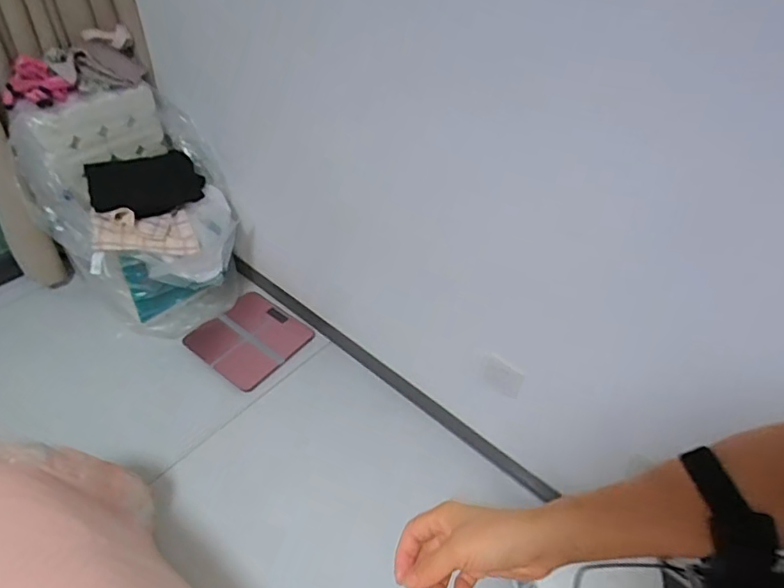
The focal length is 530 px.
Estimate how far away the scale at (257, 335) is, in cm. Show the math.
Edge pixels: (183, 343), (314, 332)
True size ≈ 37.3 cm
Apparent size = √((314 - 183)² + (343 - 332)²) = 131 px
Depth = focal length × true size / apparent size = 530 × 37.3 / 131 = 150.9 cm
